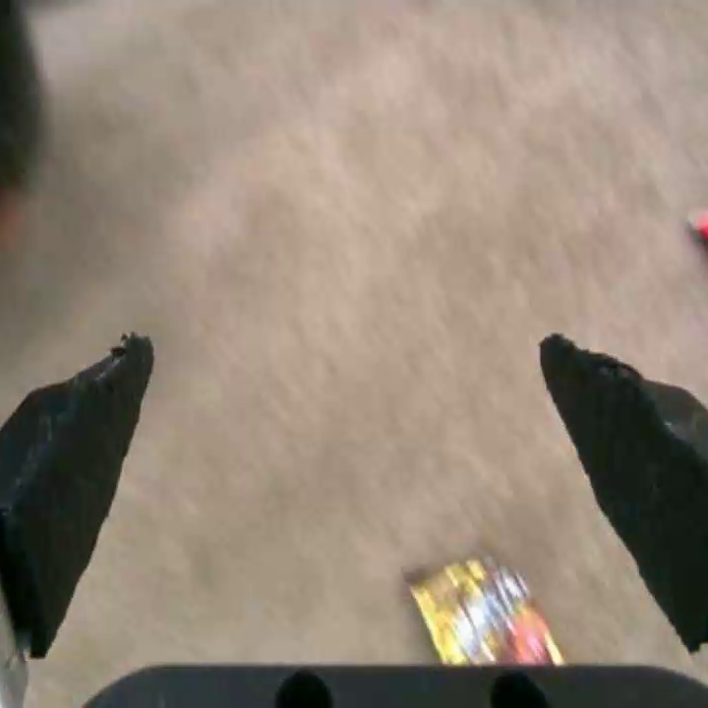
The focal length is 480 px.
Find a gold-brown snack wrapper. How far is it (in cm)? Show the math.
Position in the image: (485, 610)
Opposite edges: (433, 644), (531, 602)
Apparent span = √((531 - 433)² + (644 - 602)²) = 107 px
Real span ≈ 7.4 cm
Depth = focal length · real span / apparent span = 480 · 7.4 / 107 = 33.2 cm
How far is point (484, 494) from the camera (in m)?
0.361
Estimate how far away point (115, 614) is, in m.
0.323
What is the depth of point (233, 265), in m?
0.448
